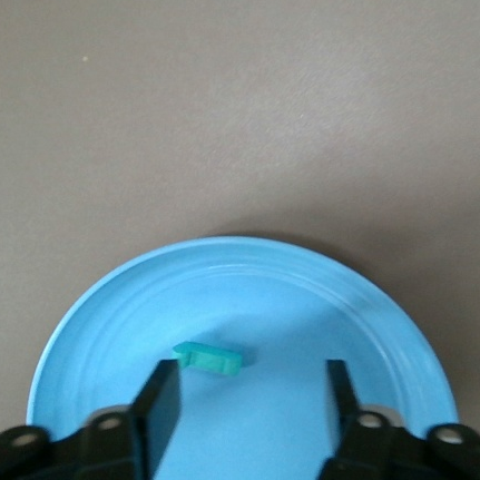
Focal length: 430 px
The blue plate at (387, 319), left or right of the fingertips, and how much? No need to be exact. Right 2 inches.
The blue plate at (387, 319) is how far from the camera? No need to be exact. About 7 inches.
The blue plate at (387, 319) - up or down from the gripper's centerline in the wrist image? Up.
